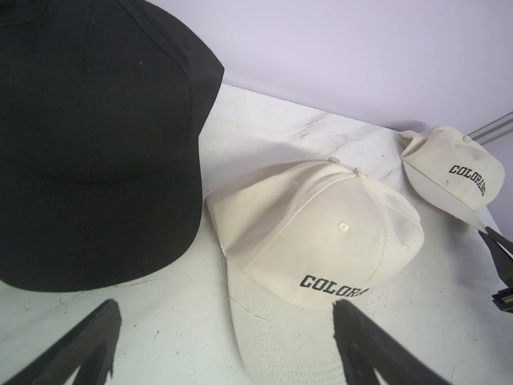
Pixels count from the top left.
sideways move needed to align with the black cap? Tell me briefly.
Something like 9.0cm to the left.
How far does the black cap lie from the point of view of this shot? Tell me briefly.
Looks like 13.8cm.
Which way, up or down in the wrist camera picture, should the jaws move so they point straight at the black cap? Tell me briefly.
Up, in the camera frame.
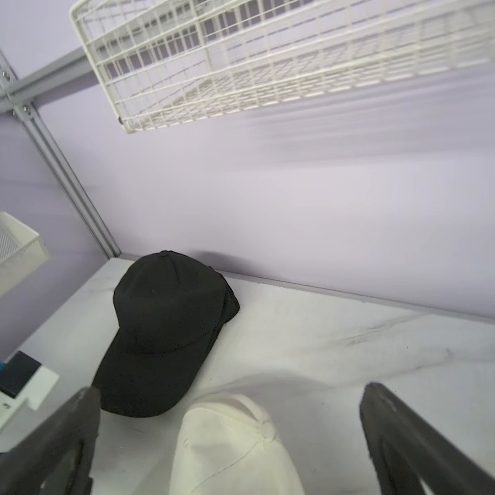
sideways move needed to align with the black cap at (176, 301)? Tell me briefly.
Something like 7.4cm to the left.
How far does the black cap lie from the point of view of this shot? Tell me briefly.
Looks like 38.4cm.
